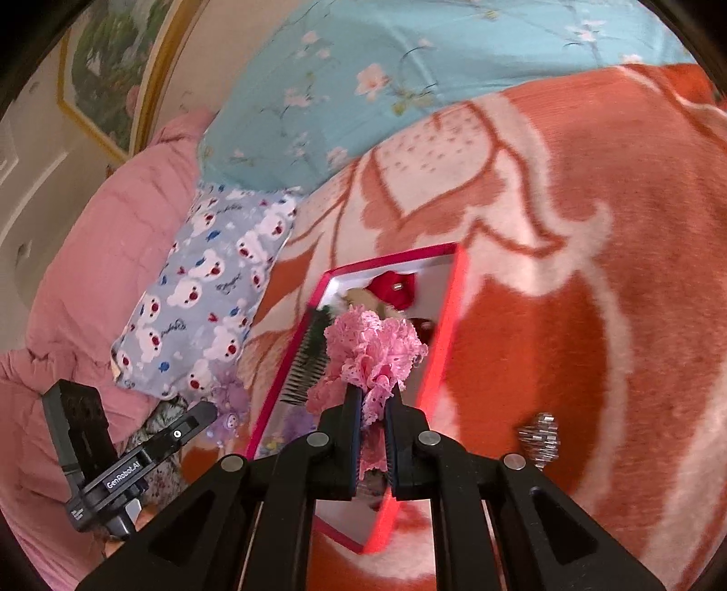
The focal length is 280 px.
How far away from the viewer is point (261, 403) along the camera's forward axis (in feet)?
1.245

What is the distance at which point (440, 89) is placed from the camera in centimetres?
32.3

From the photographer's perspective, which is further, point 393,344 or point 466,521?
point 393,344

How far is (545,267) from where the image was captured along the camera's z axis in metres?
0.220

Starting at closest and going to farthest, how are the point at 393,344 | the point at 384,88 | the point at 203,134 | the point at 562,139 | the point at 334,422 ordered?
the point at 334,422 < the point at 393,344 < the point at 562,139 < the point at 384,88 < the point at 203,134

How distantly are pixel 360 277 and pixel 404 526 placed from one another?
0.962 feet

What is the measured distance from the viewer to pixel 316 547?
190 mm

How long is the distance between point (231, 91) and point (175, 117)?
16.91 inches

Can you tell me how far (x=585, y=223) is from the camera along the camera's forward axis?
0.652 feet

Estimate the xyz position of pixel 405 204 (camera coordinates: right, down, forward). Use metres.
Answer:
(0.052, -0.153, 0.378)

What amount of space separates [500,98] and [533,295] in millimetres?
275

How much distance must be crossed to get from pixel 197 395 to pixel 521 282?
0.552 meters

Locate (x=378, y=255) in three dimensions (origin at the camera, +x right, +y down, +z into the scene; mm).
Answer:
(13, -77, 374)

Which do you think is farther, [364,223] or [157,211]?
[157,211]

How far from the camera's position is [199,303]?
46.1 cm

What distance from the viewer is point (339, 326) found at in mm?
132

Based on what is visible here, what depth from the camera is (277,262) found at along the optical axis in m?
0.602
